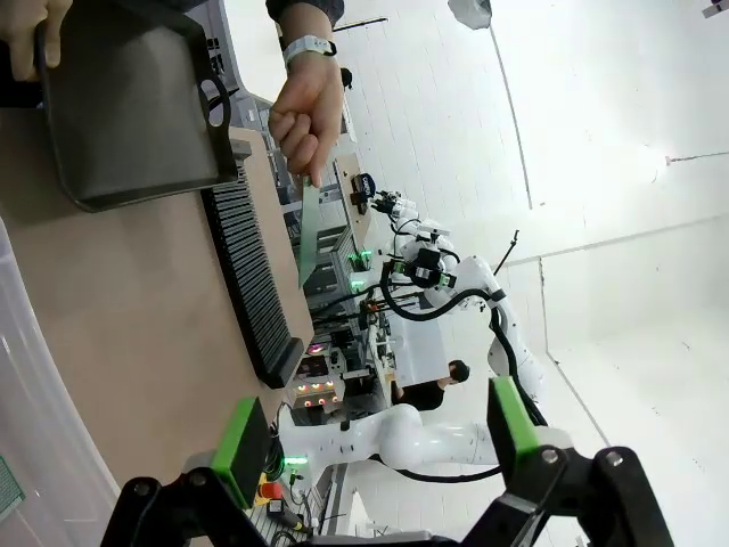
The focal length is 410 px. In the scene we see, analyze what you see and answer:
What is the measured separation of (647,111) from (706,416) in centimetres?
348.3

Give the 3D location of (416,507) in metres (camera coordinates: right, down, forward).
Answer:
(0.388, 1.895, 3.279)

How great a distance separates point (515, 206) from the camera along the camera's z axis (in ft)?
14.28

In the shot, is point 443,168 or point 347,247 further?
point 443,168

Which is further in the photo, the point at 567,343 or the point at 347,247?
the point at 567,343

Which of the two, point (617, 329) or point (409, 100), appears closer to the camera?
point (409, 100)

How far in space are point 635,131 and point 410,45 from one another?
9.178ft

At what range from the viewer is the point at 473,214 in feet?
14.52

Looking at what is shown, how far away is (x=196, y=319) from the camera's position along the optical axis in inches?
22.95

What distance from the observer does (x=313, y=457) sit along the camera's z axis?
1019 mm

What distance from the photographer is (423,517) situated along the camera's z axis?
3156 mm

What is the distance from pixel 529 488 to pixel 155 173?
521mm

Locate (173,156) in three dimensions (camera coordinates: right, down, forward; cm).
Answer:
(-27.6, -18.9, 50.4)

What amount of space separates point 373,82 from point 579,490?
15.172ft

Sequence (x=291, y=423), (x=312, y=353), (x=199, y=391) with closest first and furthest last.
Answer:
(x=199, y=391) → (x=291, y=423) → (x=312, y=353)

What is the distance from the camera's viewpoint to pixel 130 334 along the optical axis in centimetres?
42.4

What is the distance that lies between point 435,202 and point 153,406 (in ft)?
13.95

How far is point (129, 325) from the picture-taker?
1.401 ft

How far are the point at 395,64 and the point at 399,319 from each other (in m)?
2.92

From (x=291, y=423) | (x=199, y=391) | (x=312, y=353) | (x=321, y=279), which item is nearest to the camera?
(x=199, y=391)

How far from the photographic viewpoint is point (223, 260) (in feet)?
2.28

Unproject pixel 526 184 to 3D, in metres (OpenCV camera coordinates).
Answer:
(1.725, -1.214, 4.263)

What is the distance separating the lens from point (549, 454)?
10.7cm
